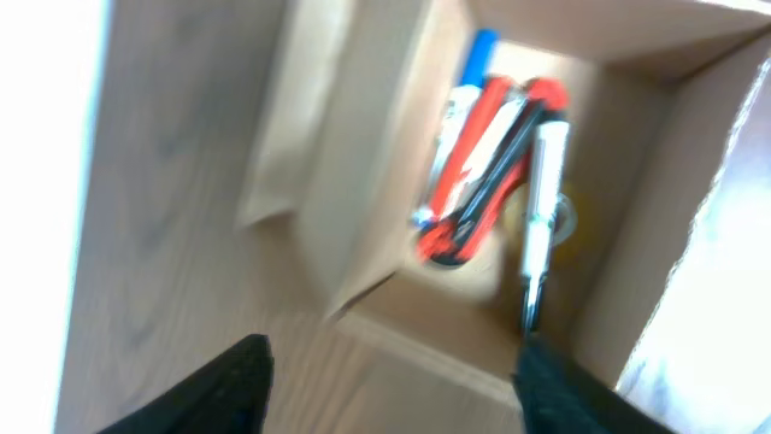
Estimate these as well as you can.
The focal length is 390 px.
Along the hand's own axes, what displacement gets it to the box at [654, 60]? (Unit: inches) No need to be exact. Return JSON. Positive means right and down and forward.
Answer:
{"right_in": 6, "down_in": -2, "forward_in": 6}
